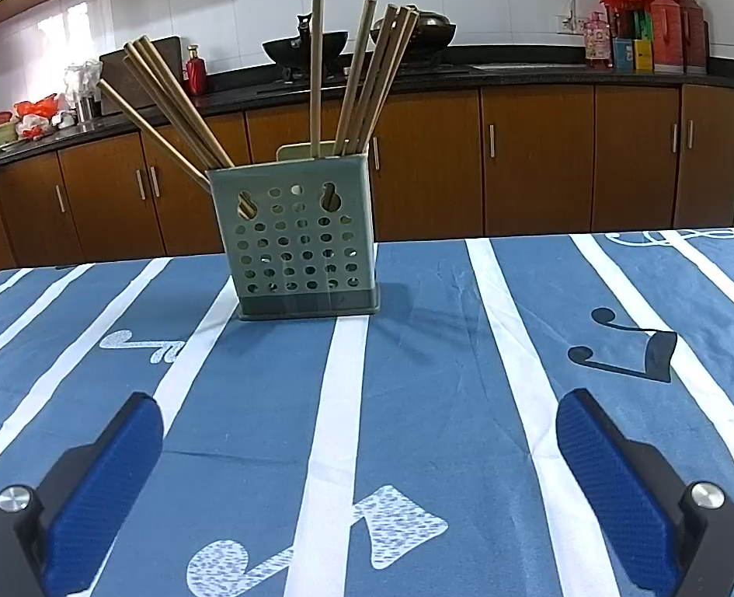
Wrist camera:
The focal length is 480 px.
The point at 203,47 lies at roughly 176.9 centimeters from the camera.
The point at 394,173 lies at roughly 150.0 centimeters from the camera.
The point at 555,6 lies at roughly 168.5 centimeters from the camera.
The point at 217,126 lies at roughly 141.1 centimeters from the camera.
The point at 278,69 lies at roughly 182.6 centimeters from the camera.
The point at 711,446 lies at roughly 23.1 centimeters from the camera.
